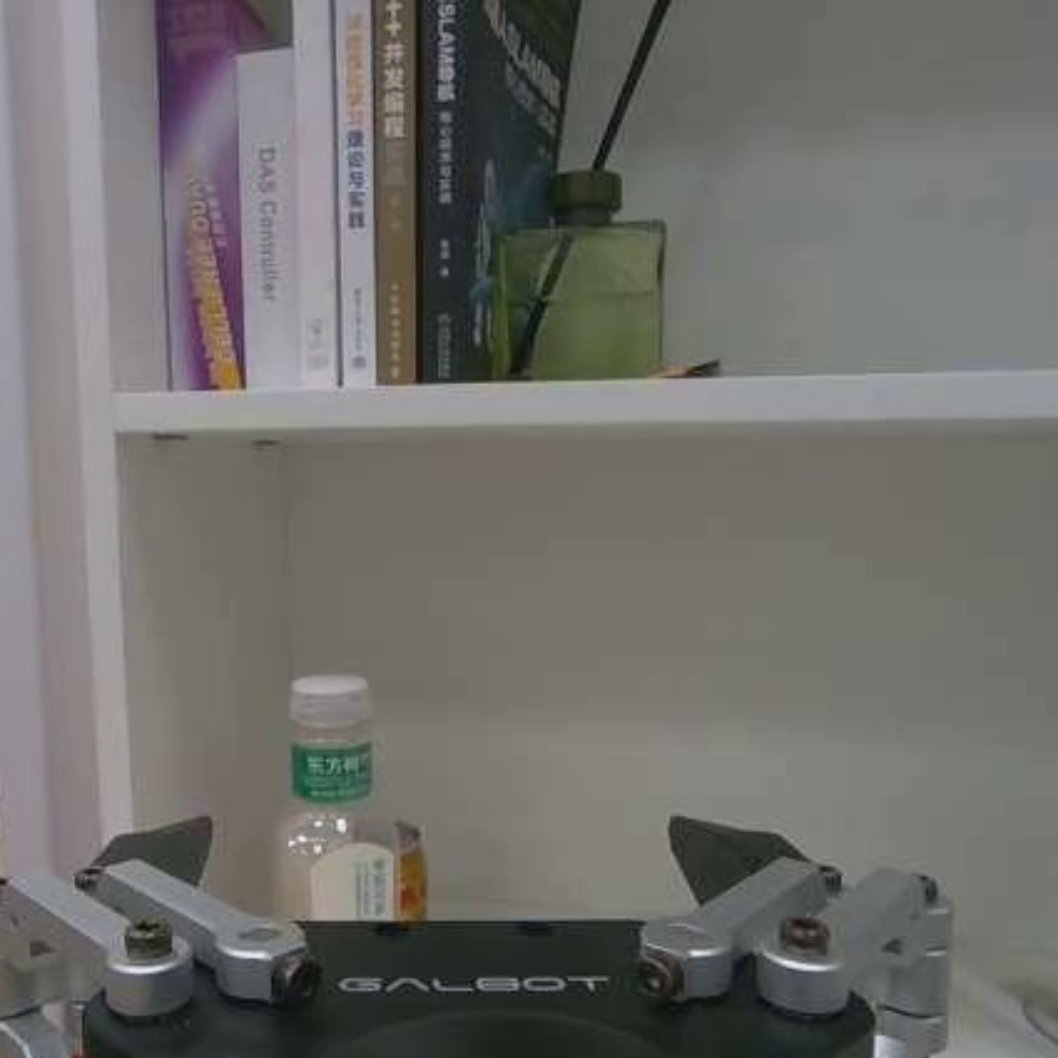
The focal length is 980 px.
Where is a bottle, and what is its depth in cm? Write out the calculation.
Pixel: (596, 272)
Edges: (500, 273), (662, 277)
Apparent size = √((662 - 500)² + (277 - 273)²) = 162 px
Physical size ≈ 8.4 cm
Depth = focal length · physical size / apparent size = 980 · 8.4 / 162 = 50.8 cm
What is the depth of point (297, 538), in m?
0.70
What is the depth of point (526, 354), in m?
0.53
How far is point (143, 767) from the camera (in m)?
0.50
